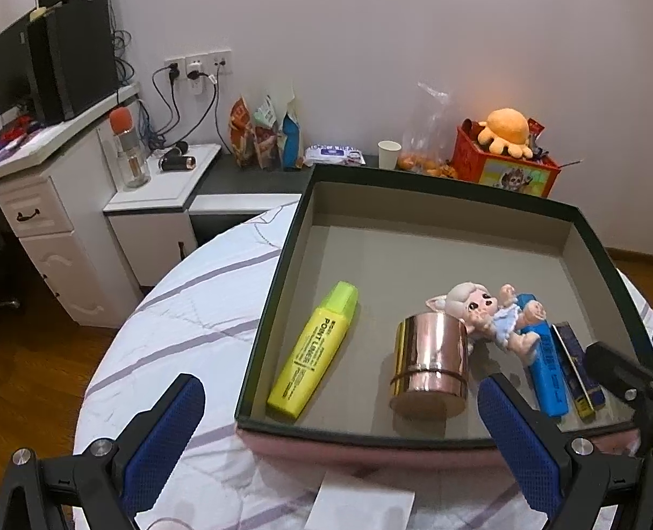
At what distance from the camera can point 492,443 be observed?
125 millimetres

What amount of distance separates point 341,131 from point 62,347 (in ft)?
4.44

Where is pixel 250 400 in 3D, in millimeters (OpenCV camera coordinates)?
(-38, 66, 150)

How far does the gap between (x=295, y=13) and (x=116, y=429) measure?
1.08 m

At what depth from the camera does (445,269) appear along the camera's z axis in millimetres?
279

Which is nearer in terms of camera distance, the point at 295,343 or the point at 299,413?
the point at 299,413

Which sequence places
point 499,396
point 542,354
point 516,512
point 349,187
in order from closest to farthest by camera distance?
1. point 499,396
2. point 516,512
3. point 542,354
4. point 349,187

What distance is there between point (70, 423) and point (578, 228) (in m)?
1.36

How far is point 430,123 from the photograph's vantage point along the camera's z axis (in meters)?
0.94

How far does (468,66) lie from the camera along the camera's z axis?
87.2cm

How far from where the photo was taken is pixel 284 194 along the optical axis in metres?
0.94

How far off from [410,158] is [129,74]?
1057 mm

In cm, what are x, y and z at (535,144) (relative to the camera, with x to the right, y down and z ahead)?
(73.6, -44.2, 95.4)

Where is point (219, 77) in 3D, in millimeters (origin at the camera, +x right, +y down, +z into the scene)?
(-364, -635, 944)

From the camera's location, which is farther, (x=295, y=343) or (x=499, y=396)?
(x=295, y=343)

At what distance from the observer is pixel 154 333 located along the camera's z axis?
0.743ft

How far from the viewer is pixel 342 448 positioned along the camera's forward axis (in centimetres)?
13.6

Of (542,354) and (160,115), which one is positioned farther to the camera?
(160,115)

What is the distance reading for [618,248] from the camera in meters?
1.34

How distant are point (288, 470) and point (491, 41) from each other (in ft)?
3.93

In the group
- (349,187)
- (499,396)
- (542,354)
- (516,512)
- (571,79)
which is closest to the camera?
(499,396)

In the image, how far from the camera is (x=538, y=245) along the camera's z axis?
302mm

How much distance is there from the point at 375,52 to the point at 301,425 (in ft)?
3.44
